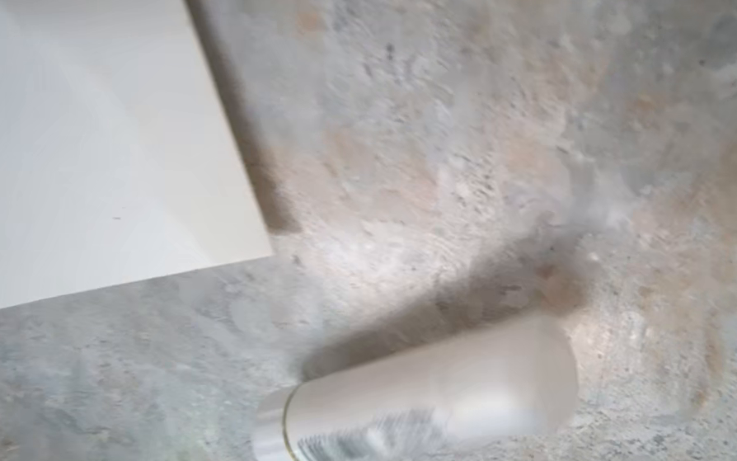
Let me know the depth of the tube @ (420, 399).
[A] 2.8 in
[B] 11.1 in
[C] 5.6 in
Answer: C
Can you tell how far the point at (380, 177) is from the camera?
[A] 13.2 in
[B] 6.0 in
[C] 19.5 in
[D] 8.9 in
Answer: B
From the camera, how far is the point at (175, 54)?
[A] 6.2 in
[B] 10.7 in
Answer: A
Could you check which is nearer to the camera, the point at (648, 145) or the point at (77, 409)?
[A] the point at (648, 145)
[B] the point at (77, 409)
Answer: A
please estimate depth for the point at (604, 148)
[A] 15.6 in
[B] 4.9 in
[C] 8.7 in
Answer: B
Estimate how far from the lens the point at (387, 153) is.
[A] 10.2 in
[B] 5.9 in
Answer: B
Calculate the distance from the point at (648, 145) to the tube @ (420, 399).
[A] 3.2 in
[B] 6.9 in
[C] 1.5 in
[D] 0.7 in
Answer: A
What's the range from the camera to the point at (464, 151)?
[A] 3.9 in
[B] 5.5 in
Answer: B
